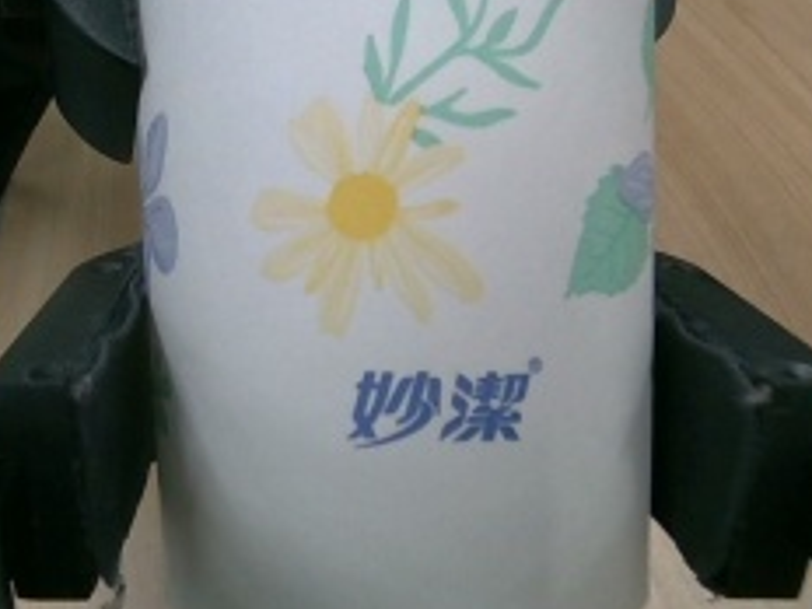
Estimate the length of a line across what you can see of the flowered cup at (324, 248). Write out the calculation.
Actual size ~ 5.2 cm
Endpoints: (148, 248), (649, 248)
Apparent size = 649 - 148 = 501 px
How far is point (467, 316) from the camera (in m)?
0.071
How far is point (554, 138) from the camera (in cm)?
7.1
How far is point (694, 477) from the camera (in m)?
0.077
